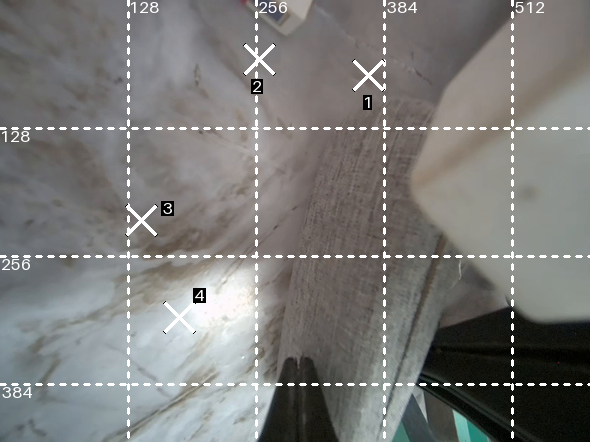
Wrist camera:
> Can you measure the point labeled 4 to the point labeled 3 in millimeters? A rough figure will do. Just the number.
43
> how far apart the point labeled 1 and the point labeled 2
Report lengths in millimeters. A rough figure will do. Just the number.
46
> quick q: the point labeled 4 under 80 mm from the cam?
Nope
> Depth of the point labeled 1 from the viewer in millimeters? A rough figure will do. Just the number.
106
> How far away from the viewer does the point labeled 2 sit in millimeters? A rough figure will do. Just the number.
89
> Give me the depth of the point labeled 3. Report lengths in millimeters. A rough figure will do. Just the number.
91
